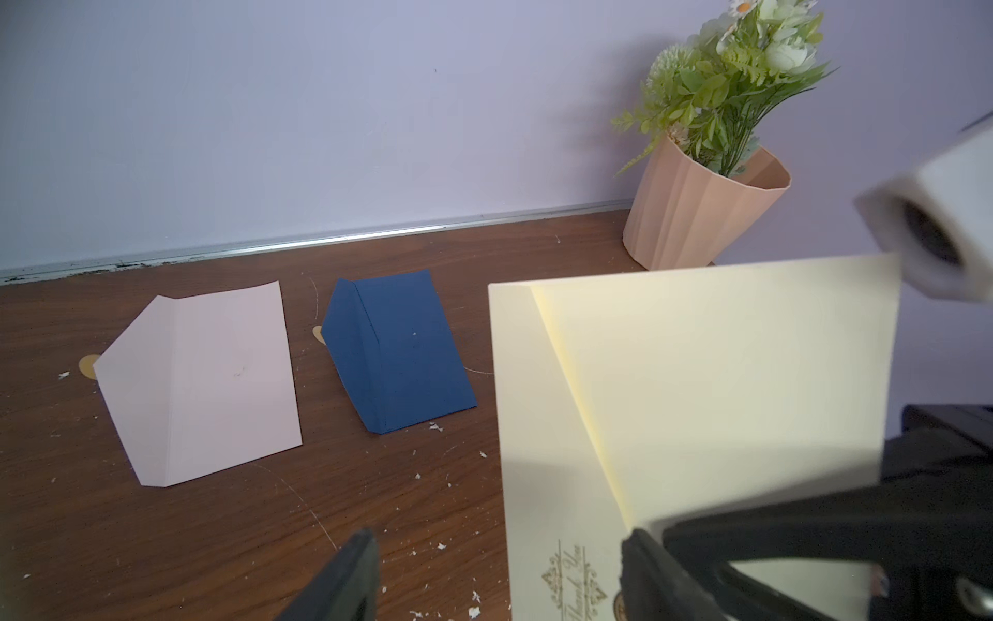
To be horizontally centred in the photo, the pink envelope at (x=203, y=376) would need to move right.
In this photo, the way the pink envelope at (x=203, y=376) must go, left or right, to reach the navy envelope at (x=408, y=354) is right.
